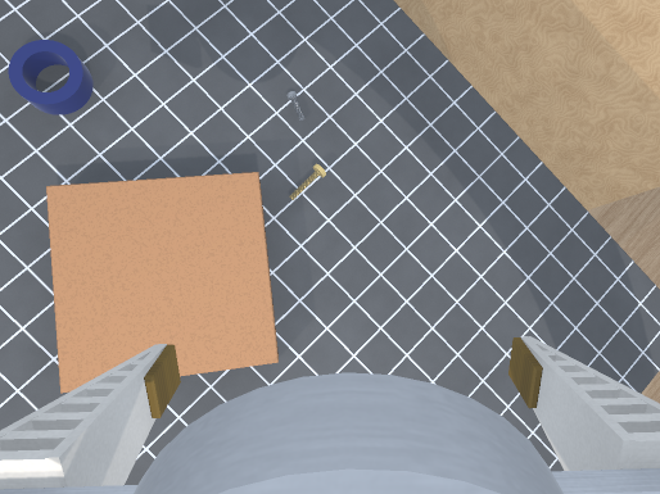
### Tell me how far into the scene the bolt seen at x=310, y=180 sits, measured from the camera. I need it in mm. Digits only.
381

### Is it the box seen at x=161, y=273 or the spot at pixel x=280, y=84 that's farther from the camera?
spot at pixel x=280, y=84

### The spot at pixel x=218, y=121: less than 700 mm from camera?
Yes.

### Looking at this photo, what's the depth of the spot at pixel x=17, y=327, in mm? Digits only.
352

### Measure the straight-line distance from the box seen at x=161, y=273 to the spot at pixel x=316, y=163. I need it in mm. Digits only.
153

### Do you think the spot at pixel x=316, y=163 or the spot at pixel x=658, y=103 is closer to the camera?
spot at pixel x=316, y=163

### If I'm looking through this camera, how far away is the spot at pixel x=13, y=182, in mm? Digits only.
366

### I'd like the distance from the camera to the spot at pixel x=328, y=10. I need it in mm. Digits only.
411

